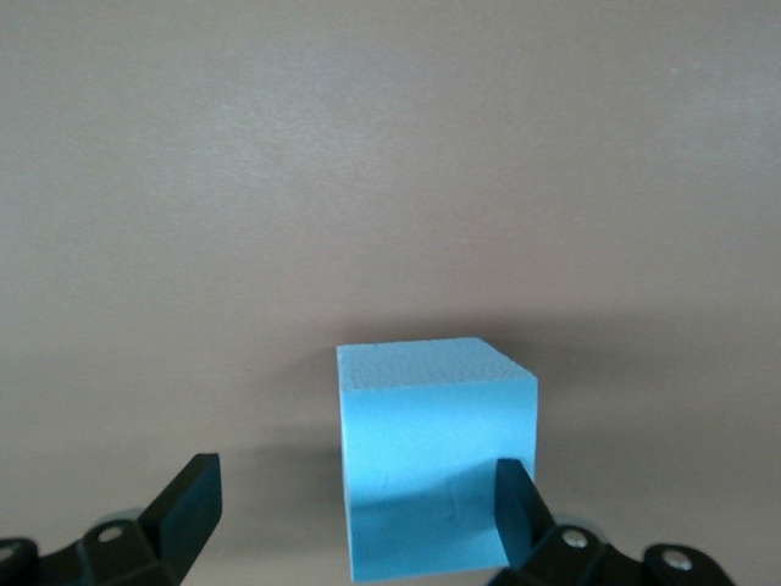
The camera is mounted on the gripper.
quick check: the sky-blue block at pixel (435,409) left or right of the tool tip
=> right
